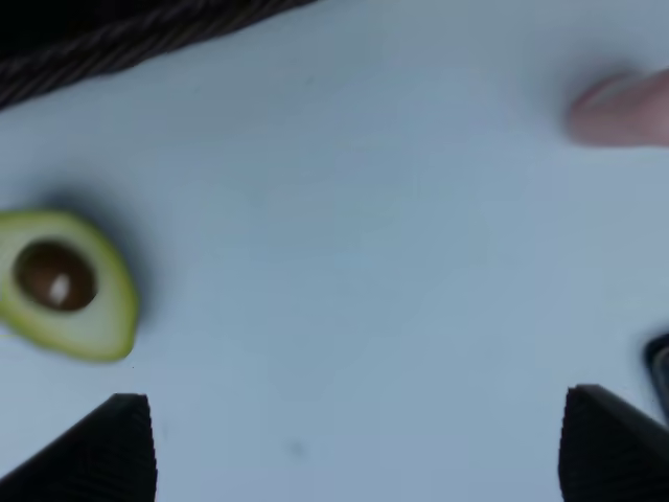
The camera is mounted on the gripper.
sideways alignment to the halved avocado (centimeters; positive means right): -13.6
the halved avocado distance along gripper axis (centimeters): 18.0
